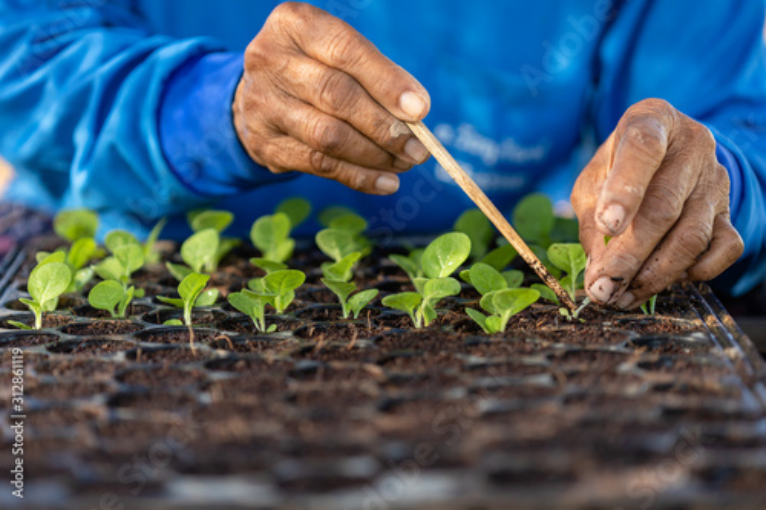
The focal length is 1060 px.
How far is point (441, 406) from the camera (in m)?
0.40
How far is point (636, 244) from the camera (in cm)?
48.3
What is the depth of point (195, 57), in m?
0.61
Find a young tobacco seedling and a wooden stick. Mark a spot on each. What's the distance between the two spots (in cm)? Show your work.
Young tobacco seedling: pixel (434, 279), depth ~ 48.4 cm
Wooden stick: pixel (489, 210), depth ~ 49.2 cm
Difference across the image ~ 4.1 cm
Depth difference = 49.2 - 48.4 = 0.8 cm
Straight-line distance = sqrt(difference across the image**2 + depth difference**2) = sqrt(4.1**2 + 0.8**2) = 4.2 cm
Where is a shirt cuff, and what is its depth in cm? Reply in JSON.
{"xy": [207, 129], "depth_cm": 57.3}
